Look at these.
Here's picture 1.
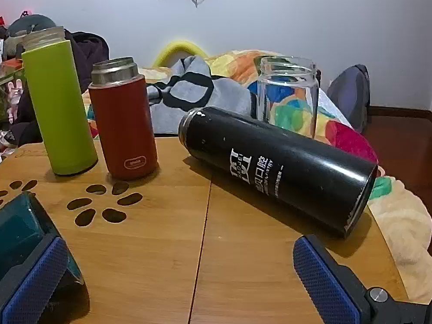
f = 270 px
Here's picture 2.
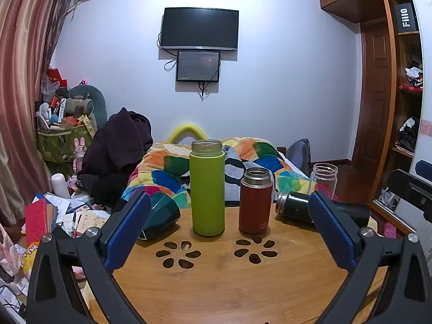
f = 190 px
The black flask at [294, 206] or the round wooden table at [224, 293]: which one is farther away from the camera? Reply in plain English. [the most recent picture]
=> That's the black flask.
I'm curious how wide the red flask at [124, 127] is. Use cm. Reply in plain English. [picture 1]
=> Close to 5.9cm.
